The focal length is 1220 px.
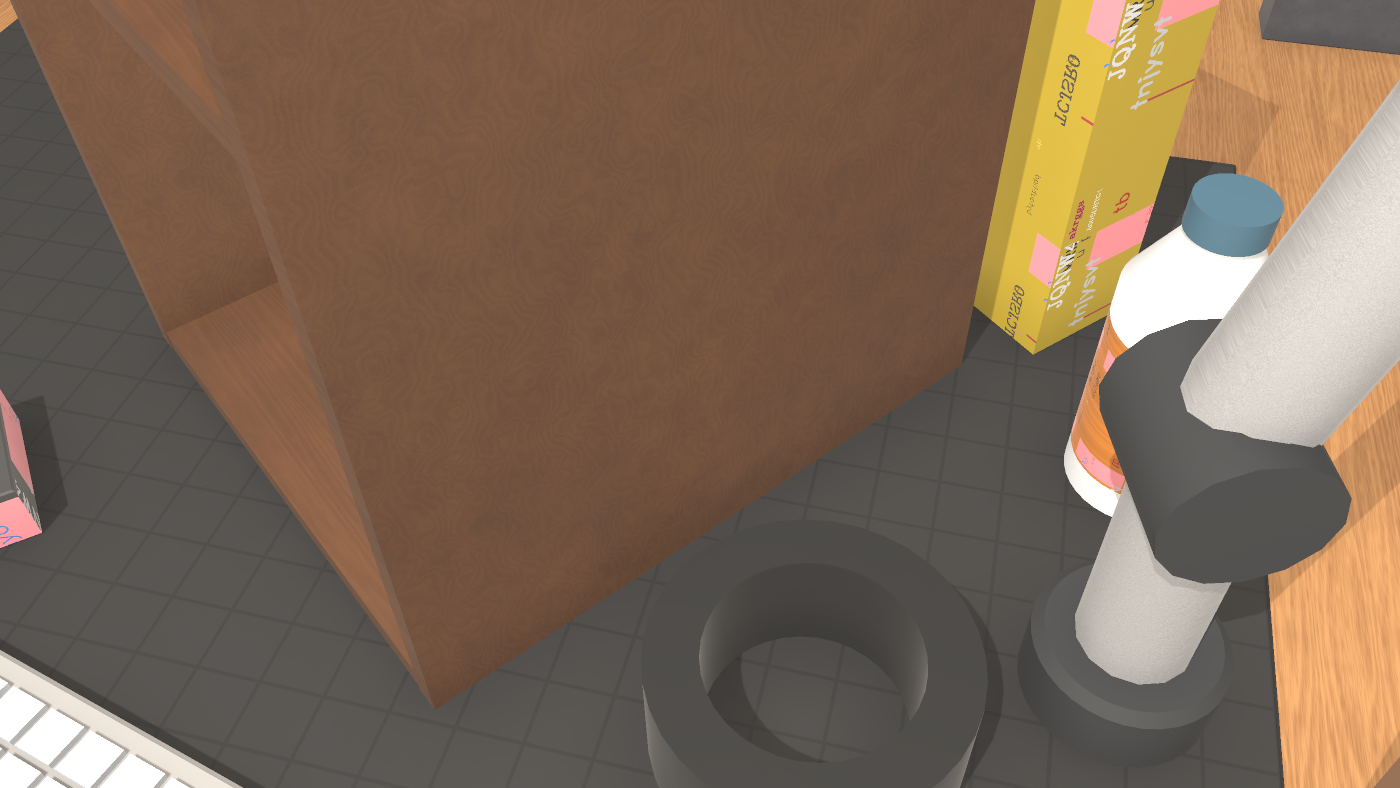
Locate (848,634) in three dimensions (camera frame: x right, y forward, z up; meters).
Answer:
(0.056, 0.459, -0.090)

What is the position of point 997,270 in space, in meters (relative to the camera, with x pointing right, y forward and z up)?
(0.138, 0.567, 0.057)

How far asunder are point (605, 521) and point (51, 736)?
0.205 meters

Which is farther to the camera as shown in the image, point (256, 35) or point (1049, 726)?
point (1049, 726)

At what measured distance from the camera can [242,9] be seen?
25.0cm

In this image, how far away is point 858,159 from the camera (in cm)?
42.0

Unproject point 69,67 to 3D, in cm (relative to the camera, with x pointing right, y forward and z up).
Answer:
(-24.6, 47.6, 12.7)

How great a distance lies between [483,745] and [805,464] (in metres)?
0.178

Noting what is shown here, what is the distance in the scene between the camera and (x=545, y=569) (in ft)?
1.449

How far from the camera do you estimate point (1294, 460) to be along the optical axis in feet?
1.048

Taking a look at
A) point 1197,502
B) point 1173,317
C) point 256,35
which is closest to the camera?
point 256,35

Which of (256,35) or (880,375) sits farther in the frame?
(880,375)

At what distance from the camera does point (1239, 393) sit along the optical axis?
322 mm

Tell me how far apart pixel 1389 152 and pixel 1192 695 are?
0.205 metres

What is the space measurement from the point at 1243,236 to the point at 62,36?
0.439 m

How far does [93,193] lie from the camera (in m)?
0.665

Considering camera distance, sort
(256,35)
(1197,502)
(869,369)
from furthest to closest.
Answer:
(869,369) → (1197,502) → (256,35)

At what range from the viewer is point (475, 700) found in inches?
17.74

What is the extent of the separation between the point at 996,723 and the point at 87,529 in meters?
0.373

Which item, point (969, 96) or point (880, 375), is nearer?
point (969, 96)

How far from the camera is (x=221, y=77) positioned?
10.08 inches

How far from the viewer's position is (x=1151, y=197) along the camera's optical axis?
1.774 feet

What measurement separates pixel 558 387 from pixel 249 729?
0.181 metres
